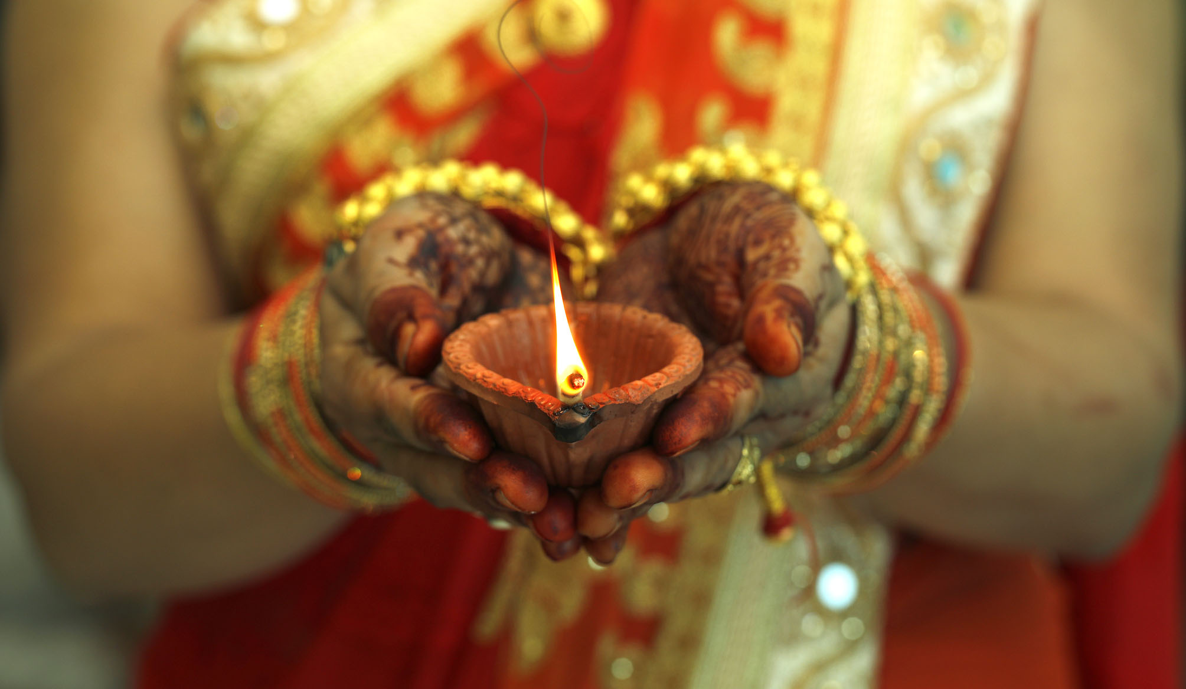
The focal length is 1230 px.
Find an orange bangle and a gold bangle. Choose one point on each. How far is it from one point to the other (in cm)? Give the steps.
Orange bangle: at (293, 407), depth ~ 37.8 cm
Gold bangle: at (489, 198), depth ~ 37.2 cm
Difference across the image ~ 8.8 cm
Depth difference = 37.8 - 37.2 = 0.6 cm
Distance = sqrt(difference across the image**2 + depth difference**2) = sqrt(8.8**2 + 0.6**2) = 8.8 cm
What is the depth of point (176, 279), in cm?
48.9
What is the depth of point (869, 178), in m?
0.470
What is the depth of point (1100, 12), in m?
0.504
